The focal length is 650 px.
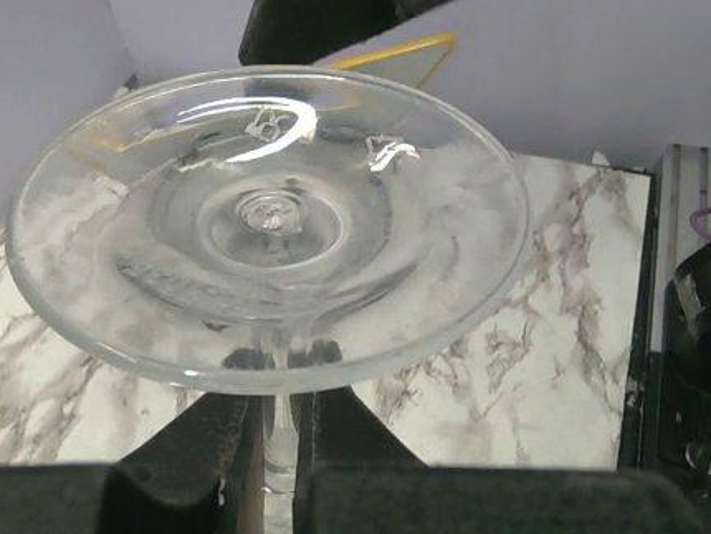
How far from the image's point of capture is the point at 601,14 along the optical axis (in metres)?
0.701

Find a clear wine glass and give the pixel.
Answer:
(267, 222)

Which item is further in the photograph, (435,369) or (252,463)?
(435,369)

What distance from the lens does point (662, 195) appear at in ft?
2.476

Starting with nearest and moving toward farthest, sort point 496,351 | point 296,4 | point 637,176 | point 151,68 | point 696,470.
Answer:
point 296,4 → point 696,470 → point 496,351 → point 637,176 → point 151,68

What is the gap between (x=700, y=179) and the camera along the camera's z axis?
30.11 inches

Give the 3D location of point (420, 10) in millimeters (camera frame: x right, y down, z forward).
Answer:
(15, -59, 151)

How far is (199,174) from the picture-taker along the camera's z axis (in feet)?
0.341

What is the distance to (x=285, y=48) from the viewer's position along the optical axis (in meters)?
0.223

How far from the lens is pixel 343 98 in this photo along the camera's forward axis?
0.112 meters

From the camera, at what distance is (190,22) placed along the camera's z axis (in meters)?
0.880

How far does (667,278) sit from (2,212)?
76.9cm

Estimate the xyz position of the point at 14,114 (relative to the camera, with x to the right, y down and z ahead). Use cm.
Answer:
(-41.6, -18.6, 76.5)

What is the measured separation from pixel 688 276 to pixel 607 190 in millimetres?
250

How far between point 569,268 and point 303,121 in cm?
62.9

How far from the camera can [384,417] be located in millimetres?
595

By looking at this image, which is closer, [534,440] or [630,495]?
[630,495]

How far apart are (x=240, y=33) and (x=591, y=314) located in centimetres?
57.5
